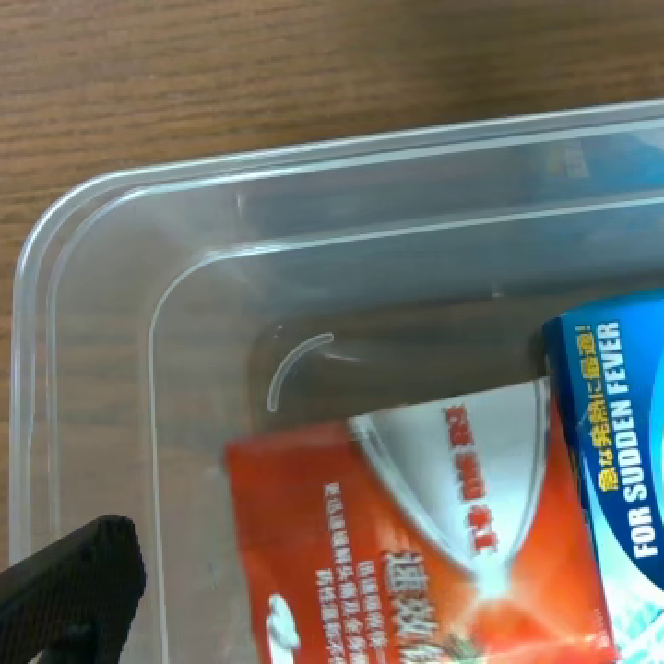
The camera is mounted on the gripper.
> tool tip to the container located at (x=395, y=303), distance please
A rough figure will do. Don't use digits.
ten centimetres
